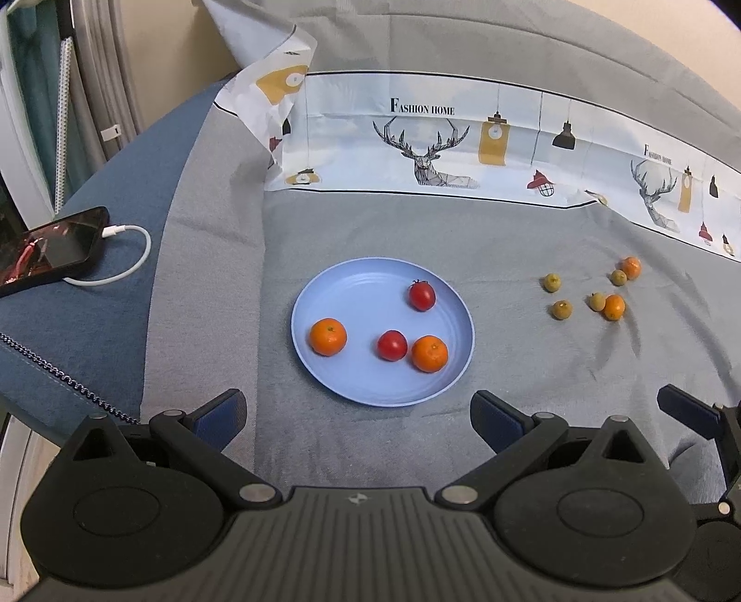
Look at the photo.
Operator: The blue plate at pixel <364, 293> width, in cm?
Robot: The blue plate at pixel <364, 293> has a width of 19.2 cm.
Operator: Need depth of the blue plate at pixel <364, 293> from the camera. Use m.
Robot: The range from the camera to the blue plate at pixel <364, 293> is 0.402 m.
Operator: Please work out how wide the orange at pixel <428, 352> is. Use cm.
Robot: Measured across, the orange at pixel <428, 352> comes to 3.7 cm.
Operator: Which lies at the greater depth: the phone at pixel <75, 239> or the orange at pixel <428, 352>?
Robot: Of the phone at pixel <75, 239> and the orange at pixel <428, 352>, the camera is farther from the orange.
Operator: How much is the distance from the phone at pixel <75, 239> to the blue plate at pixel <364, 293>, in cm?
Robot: A string stretched from the phone at pixel <75, 239> to the blue plate at pixel <364, 293> would measure 31.2 cm.
